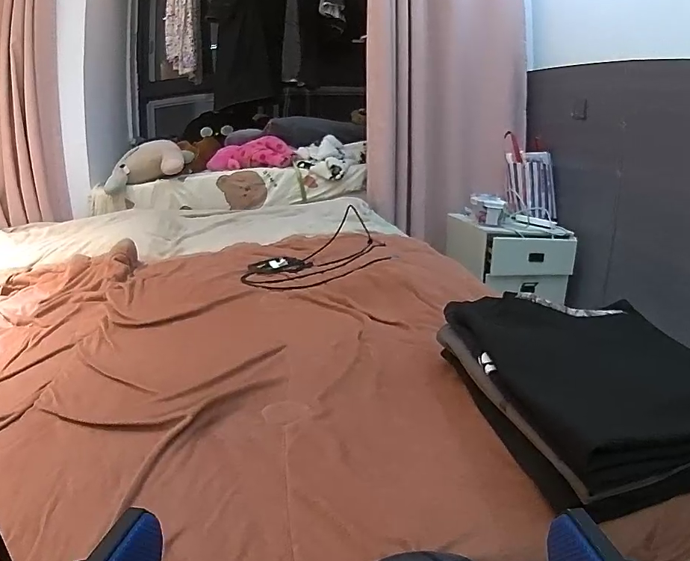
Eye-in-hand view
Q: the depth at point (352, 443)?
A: Somewhere near 40.2 centimeters.
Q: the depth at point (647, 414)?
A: Somewhere near 30.4 centimeters.
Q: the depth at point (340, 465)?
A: Somewhere near 37.2 centimeters.
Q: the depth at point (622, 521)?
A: Somewhere near 31.5 centimeters.
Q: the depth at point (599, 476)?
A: Somewhere near 27.7 centimeters.
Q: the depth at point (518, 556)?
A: Somewhere near 27.3 centimeters.
